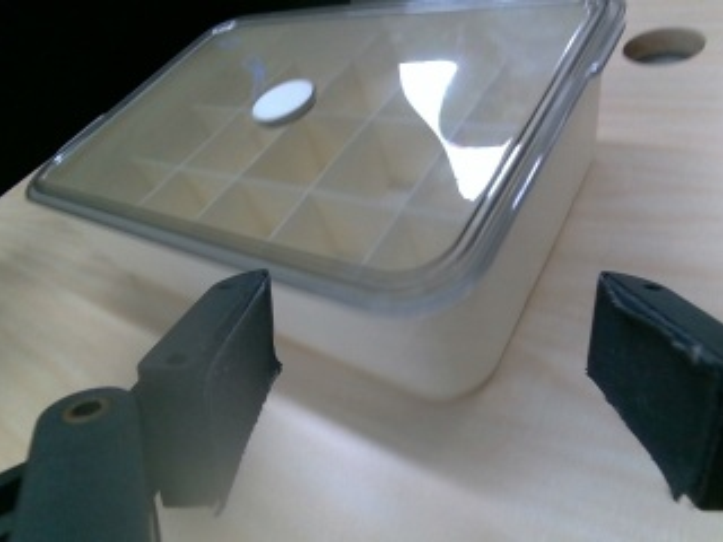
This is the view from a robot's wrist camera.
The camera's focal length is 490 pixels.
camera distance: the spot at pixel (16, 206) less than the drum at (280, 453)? I don't see any drum in this image.
Can you see the box? Yes
Estimate the distance from the camera to the spot at pixel (238, 495). (in millimeters) A rough figure will do. Tell me briefly. I'd say 211 mm.
